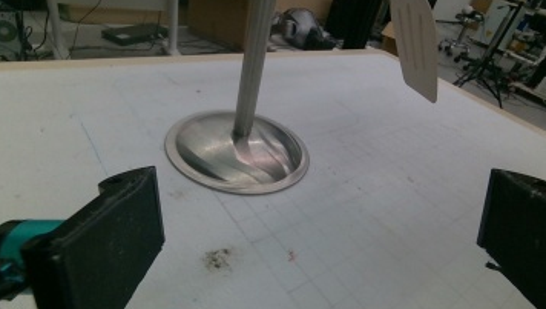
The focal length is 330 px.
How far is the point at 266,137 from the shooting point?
375mm

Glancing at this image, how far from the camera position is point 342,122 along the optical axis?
1.490 ft

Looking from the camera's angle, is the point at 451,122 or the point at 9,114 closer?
the point at 9,114

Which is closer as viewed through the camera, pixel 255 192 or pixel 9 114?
pixel 255 192

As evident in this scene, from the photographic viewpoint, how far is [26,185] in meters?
0.261

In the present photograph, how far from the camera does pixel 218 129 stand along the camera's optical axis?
1.210 ft

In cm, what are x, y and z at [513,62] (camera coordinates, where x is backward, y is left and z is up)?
(-333.7, -248.5, 95.3)

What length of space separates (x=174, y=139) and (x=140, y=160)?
0.044 meters

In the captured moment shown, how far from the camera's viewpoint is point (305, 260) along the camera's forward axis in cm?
25.2

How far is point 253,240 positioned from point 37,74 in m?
0.337

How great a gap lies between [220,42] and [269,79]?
194.6 cm

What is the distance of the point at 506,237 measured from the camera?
0.229ft

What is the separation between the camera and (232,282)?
0.740ft

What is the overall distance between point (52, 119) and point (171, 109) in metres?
0.115

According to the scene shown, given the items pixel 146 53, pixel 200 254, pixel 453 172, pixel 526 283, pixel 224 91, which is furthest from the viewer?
pixel 146 53

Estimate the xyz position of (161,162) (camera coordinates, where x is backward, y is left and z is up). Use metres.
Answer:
(-0.314, 0.103, -0.007)

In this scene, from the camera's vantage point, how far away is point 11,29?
1.378m

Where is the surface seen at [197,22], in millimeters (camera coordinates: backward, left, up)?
(-2356, 525, 916)

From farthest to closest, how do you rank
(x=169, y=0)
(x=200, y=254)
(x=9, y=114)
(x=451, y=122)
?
(x=169, y=0) → (x=451, y=122) → (x=9, y=114) → (x=200, y=254)

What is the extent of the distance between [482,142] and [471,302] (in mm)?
329

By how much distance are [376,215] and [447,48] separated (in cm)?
377.6

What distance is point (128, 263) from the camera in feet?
0.242

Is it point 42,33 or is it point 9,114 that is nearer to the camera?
point 9,114
